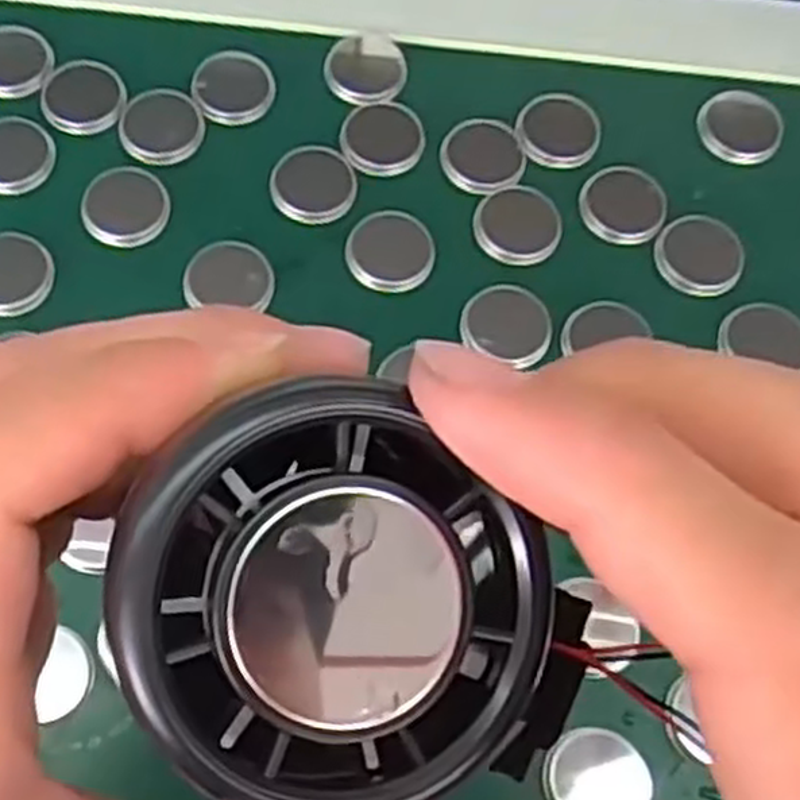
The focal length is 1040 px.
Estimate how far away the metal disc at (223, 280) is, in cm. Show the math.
Endpoints: (182, 277), (275, 276)
Actual size ≈ 3.2 cm
Apparent size = sqrt((275 - 182)^2 + (277 - 276)^2) = 93 px
Depth = focal length * actual size / apparent size = 1040 * 3.2 / 93 = 35.8 cm
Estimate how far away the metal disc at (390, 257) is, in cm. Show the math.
Endpoints: (344, 252), (436, 253)
Actual size ≈ 3.2 cm
Apparent size = sqrt((436 - 344)^2 + (253 - 252)^2) = 92 px
Depth = focal length * actual size / apparent size = 1040 * 3.2 / 92 = 36.2 cm
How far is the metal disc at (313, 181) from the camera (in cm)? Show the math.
Endpoints: (269, 185), (357, 185)
Actual size ≈ 3.2 cm
Apparent size = 357 - 269 = 88 px
Depth = focal length * actual size / apparent size = 1040 * 3.2 / 88 = 37.8 cm
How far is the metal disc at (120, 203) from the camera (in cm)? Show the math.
Endpoints: (80, 208), (171, 208)
Actual size ≈ 3.2 cm
Apparent size = 171 - 80 = 91 px
Depth = focal length * actual size / apparent size = 1040 * 3.2 / 91 = 36.6 cm
